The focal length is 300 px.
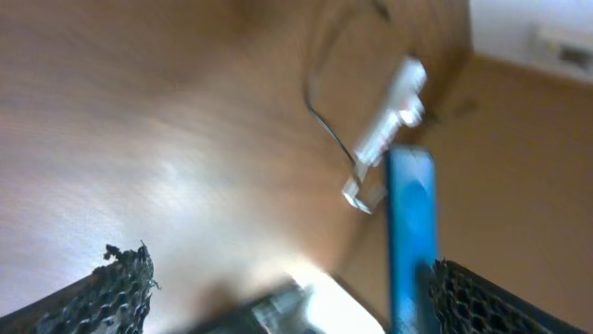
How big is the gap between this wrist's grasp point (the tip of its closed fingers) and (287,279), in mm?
628

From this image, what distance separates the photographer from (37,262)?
23.5 centimetres

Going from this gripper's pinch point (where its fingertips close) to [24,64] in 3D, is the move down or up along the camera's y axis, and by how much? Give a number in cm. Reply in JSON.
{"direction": "up", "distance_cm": 9.3}

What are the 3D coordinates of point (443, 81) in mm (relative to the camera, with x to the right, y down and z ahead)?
(395, -234, 809)

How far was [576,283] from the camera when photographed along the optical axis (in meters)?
0.69

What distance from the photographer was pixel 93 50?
7.61 inches

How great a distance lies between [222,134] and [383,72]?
33.1cm

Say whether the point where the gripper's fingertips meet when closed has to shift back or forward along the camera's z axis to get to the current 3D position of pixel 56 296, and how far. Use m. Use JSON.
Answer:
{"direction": "back", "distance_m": 0.030}

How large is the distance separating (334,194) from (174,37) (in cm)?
46.5

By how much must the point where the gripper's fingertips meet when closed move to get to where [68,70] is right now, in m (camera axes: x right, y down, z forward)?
(-0.145, -0.095, 0.094)

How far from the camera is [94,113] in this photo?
21.3 centimetres

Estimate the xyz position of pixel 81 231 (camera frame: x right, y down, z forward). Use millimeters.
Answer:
(-181, 53, 249)

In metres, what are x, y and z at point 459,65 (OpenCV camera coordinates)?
(0.459, -0.289, 0.846)

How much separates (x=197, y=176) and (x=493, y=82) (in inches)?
35.15

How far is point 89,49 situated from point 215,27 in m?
0.10

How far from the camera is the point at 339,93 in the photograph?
44.4cm

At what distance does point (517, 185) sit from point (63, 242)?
3.082 ft

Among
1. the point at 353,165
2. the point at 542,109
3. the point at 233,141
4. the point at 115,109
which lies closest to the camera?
the point at 115,109

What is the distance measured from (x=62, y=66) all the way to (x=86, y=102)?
0.088 feet

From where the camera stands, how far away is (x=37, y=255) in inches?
9.14

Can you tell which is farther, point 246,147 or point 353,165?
point 353,165

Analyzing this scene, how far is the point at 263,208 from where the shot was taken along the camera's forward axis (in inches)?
17.54

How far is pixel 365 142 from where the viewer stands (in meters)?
0.59

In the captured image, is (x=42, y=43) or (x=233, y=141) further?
(x=233, y=141)

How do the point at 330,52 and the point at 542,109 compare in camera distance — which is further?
the point at 542,109

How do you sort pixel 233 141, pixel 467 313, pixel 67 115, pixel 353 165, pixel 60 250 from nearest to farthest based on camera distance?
pixel 467 313 → pixel 67 115 → pixel 60 250 → pixel 233 141 → pixel 353 165

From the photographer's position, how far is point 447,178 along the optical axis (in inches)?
34.48
